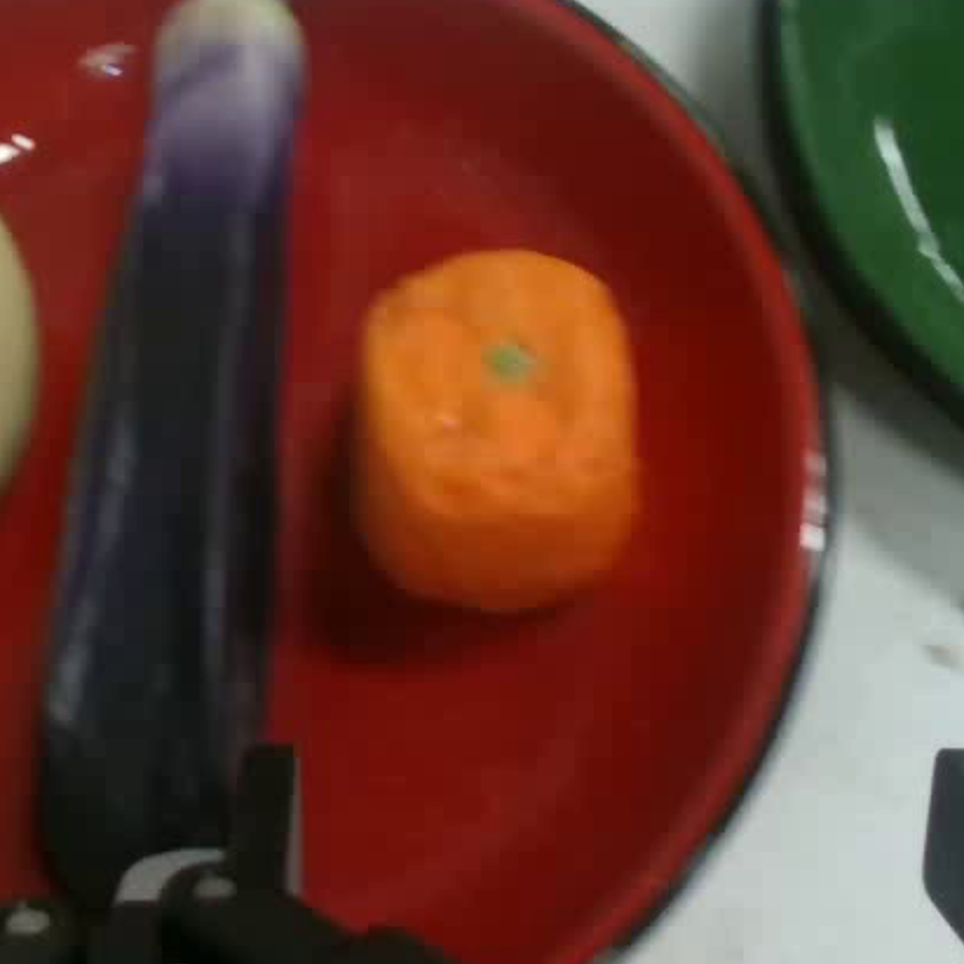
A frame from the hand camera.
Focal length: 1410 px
To centre the aubergine by trimming the frame, which side should I trim, right or left? Answer: right
Would the left-right distance between the aubergine and the orange block at pixel (498, 430) start shrinking if the aubergine rolled toward the right of the picture? Answer: yes
